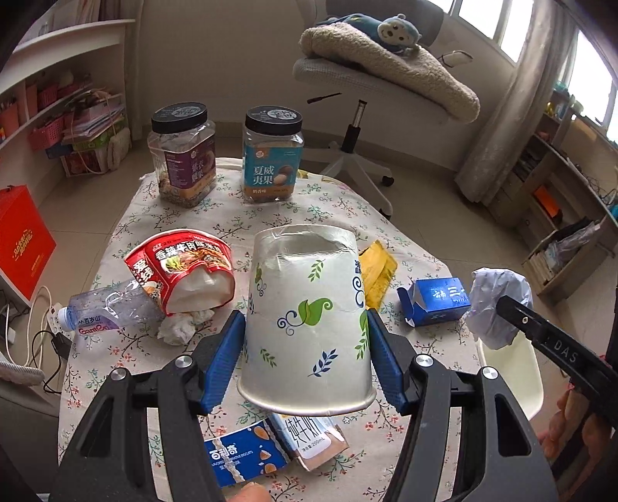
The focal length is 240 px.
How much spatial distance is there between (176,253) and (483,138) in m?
1.610

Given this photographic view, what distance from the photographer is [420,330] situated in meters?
0.318

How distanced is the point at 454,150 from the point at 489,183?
0.326 meters

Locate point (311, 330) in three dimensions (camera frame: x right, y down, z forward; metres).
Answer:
(0.003, 0.029, 0.090)

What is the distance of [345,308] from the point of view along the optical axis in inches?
3.77

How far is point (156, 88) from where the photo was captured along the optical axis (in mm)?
834

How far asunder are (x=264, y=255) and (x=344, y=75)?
592 mm

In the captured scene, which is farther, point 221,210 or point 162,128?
point 221,210

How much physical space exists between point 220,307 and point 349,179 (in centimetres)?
90.6

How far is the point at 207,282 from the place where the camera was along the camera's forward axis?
0.234 m

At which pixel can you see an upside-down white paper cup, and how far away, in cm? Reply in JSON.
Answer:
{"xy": [307, 321], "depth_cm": 9.2}

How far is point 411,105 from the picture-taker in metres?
0.506

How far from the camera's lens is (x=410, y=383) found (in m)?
0.066

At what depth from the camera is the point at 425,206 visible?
1081 millimetres

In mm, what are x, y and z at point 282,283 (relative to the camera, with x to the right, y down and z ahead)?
(-9, 11, 97)

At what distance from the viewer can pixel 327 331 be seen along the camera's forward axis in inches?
3.58

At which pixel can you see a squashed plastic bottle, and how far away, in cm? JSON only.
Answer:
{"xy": [104, 308], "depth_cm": 19.5}

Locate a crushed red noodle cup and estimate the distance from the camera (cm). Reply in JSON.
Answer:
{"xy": [185, 270], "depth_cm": 21.6}

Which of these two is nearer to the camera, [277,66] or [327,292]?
[327,292]

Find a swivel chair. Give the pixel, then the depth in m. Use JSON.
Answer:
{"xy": [359, 116], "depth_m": 0.769}

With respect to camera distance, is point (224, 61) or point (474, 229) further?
point (474, 229)

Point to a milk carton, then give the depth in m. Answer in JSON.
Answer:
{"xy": [309, 436], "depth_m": 0.185}

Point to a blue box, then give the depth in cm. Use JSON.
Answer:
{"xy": [437, 301], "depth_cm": 30.9}
